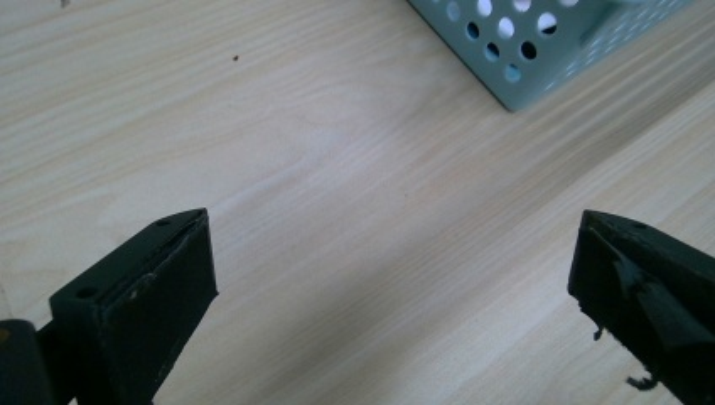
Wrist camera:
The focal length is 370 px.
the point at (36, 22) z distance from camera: 19.3 cm
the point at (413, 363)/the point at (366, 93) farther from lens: The point at (366, 93)
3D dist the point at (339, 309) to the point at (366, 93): 11.1 cm
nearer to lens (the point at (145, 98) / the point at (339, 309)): The point at (339, 309)
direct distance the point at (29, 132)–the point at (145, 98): 5.4 cm
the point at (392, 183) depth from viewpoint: 18.0 cm
